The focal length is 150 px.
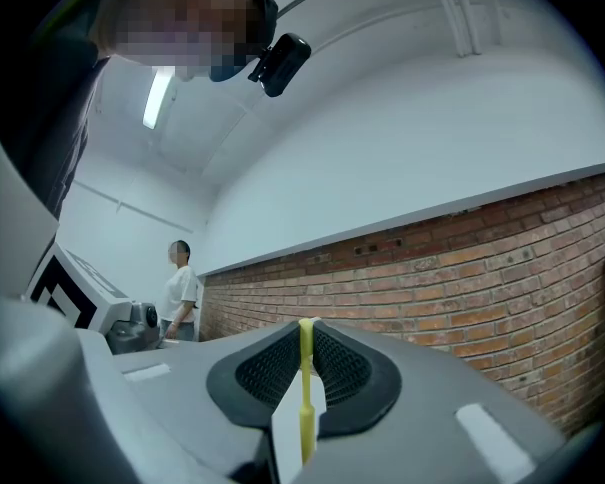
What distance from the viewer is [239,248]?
1.193 metres

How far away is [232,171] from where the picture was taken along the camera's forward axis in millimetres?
2232

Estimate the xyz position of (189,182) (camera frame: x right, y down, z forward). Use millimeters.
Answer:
(-1976, -1035, 2212)

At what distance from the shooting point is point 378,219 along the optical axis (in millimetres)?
535

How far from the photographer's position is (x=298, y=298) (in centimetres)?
82.2

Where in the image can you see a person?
[181, 291]

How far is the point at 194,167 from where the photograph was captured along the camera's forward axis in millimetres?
2136

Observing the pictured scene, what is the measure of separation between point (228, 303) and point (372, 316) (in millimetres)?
1292

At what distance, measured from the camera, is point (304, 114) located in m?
1.327

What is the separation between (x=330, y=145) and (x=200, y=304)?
7.935 feet

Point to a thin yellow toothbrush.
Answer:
[307,386]

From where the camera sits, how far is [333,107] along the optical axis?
3.341 ft

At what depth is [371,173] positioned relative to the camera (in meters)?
0.614

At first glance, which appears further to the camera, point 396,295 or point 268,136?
point 268,136

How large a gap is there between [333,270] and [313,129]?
44.26 inches

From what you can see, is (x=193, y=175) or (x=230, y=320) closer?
(x=230, y=320)

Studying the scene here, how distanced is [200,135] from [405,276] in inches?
106.07

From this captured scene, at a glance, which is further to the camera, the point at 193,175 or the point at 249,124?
the point at 193,175

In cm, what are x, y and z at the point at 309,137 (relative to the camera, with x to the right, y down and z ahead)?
(5.0, -83.2, 106.4)
